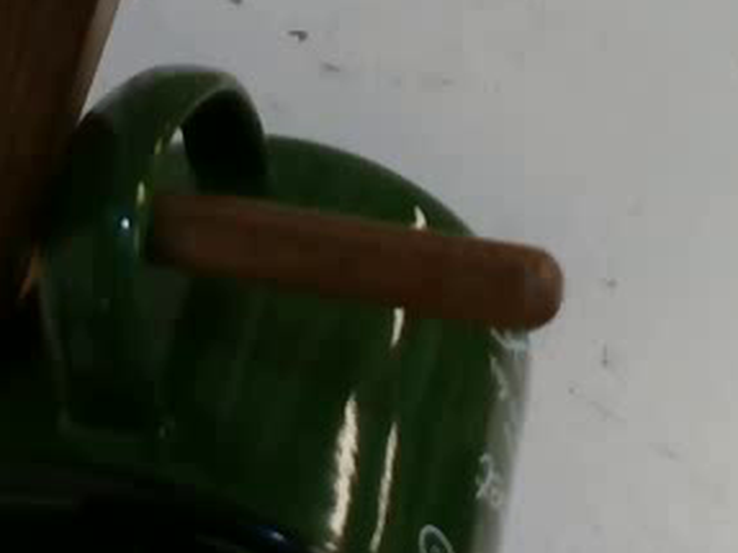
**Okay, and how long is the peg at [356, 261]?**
4.5 cm

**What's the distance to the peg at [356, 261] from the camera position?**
16.2 cm

